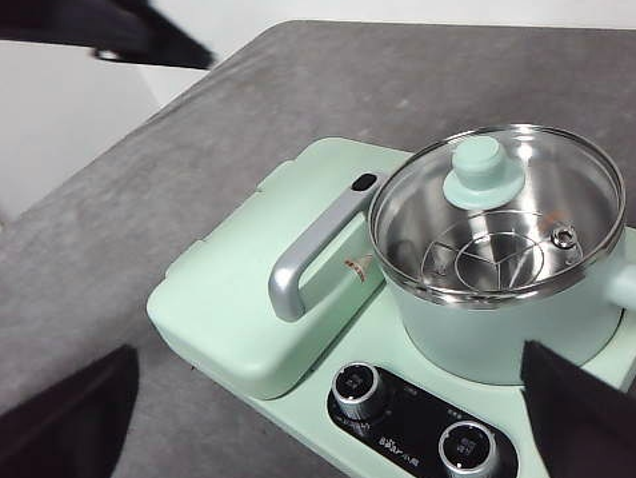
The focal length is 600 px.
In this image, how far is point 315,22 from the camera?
3.541 ft

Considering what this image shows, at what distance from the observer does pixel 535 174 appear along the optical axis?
38.1 cm

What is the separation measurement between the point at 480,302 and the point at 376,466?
12.8 centimetres

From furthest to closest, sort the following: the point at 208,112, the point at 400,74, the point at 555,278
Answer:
the point at 208,112 > the point at 400,74 > the point at 555,278

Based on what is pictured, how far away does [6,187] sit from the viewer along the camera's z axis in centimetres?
145.9

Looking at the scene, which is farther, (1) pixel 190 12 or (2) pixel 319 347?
(1) pixel 190 12

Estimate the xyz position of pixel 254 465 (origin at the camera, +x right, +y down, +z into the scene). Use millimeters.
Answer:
(-49, 174, 473)

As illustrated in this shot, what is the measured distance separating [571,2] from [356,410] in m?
0.624

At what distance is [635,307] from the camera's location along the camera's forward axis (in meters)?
0.339

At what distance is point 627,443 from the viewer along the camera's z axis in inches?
3.34

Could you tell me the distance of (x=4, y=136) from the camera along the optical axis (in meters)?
1.421

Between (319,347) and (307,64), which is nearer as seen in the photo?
(319,347)

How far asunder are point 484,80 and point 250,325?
1.568 feet

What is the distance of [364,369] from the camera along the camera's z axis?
410 mm

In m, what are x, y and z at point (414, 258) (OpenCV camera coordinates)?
(0.065, 0.013, 0.407)

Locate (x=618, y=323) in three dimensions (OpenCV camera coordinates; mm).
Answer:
(193, 54, 386)

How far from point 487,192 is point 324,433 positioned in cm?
19.3

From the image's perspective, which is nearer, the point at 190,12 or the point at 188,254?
the point at 188,254

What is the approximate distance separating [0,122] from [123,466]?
115.3 cm

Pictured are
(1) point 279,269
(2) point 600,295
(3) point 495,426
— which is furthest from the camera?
(1) point 279,269

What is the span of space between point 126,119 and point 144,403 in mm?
1217

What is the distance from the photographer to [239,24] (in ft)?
4.010

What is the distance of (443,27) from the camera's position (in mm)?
899
